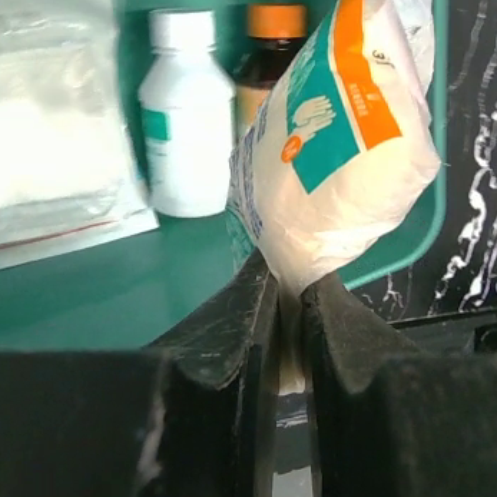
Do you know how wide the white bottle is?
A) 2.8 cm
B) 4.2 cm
B
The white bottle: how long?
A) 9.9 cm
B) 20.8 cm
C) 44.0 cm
A
